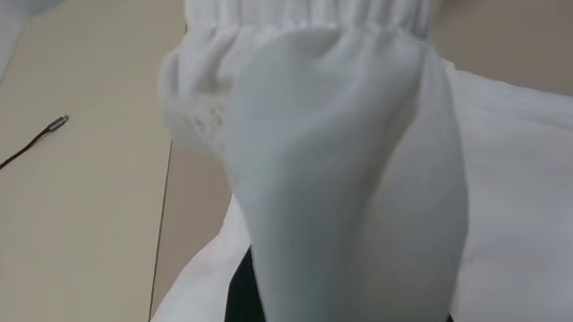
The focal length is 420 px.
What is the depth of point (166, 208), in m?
0.343
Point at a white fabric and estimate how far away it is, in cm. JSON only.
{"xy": [304, 73], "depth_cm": 6.4}
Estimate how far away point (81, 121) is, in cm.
47.9
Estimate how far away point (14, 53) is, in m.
0.701
